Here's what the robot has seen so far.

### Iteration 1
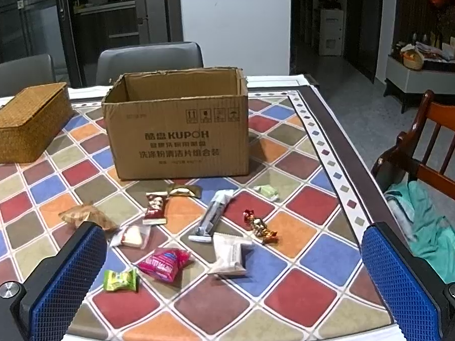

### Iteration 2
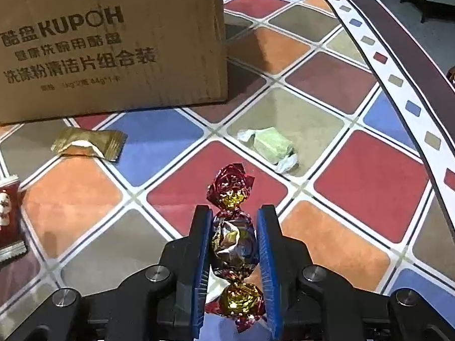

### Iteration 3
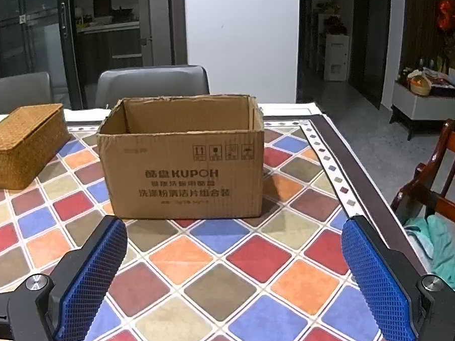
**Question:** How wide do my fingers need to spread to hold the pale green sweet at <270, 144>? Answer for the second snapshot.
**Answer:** 20 mm

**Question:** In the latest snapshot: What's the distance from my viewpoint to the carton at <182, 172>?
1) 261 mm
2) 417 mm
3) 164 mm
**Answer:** 2

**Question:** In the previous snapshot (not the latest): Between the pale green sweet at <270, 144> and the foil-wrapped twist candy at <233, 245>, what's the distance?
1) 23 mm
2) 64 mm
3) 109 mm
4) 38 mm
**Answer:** 3

